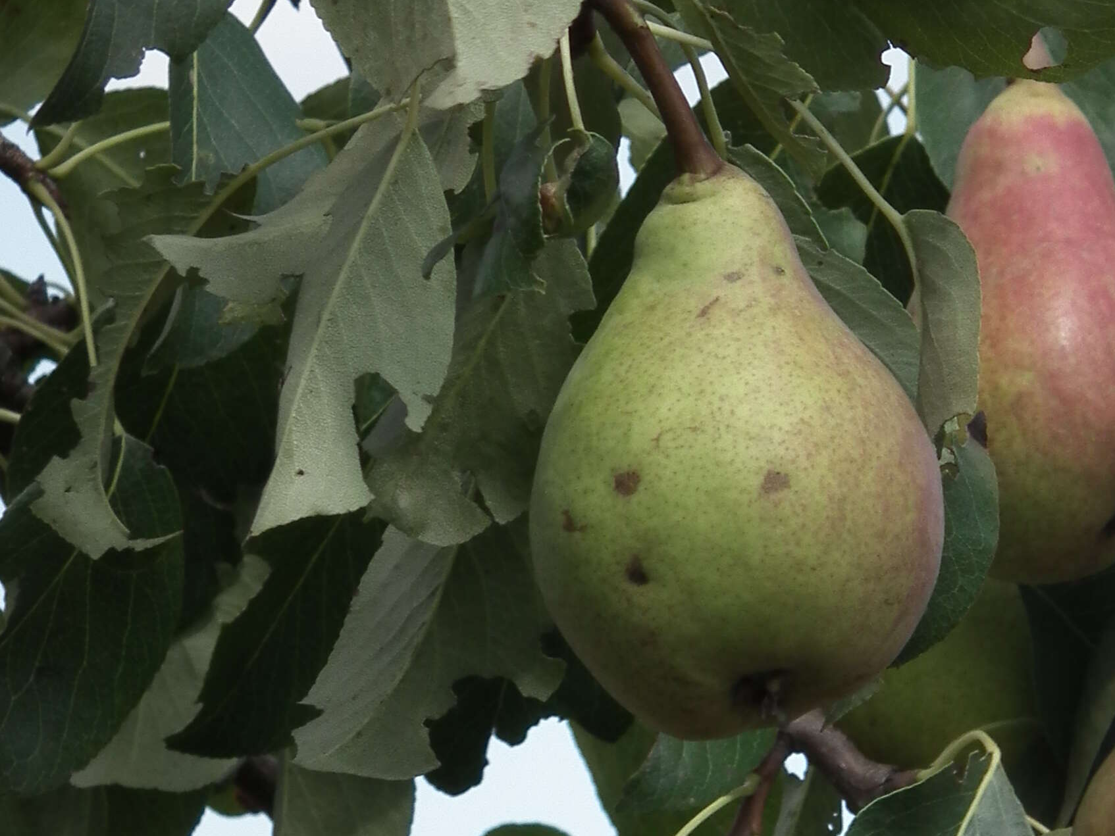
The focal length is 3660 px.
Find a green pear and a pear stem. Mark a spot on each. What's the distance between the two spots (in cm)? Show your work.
Green pear: pixel (733, 481), depth ≈ 51.1 cm
Pear stem: pixel (651, 73), depth ≈ 55.8 cm
Offset across the image ≈ 6.4 cm
Depth offset = 55.8 - 51.1 = 4.7 cm
Straight-line distance = sqrt(offset across the image^2 + depth offset^2) = sqrt(6.4^2 + 4.7^2) = 7.9 cm
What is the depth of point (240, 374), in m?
0.644
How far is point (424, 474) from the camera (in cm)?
56.7
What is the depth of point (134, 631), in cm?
64.7
